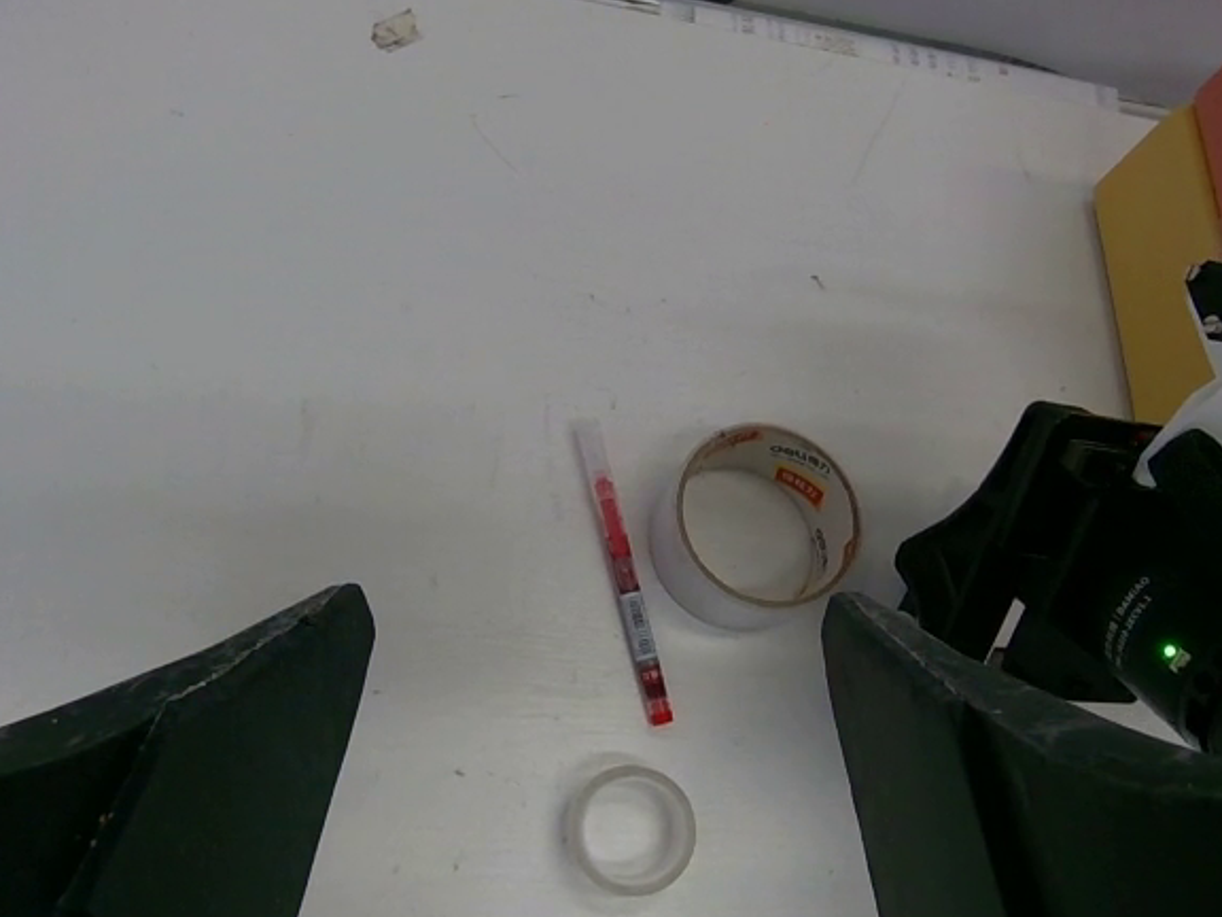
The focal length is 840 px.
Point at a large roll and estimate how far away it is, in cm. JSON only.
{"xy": [762, 525], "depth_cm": 39.8}
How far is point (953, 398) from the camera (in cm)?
44.4
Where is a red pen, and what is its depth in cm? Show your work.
Location: (624, 576)
Endpoints: (584, 424), (662, 723)
Apparent span = √((662 - 584)² + (723 - 424)²) = 309 px
True span ≈ 14.0 cm
Distance = focal length · true span / apparent span = 840 · 14.0 / 309 = 38.1 cm
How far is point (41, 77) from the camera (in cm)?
40.2
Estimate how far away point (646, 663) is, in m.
0.359
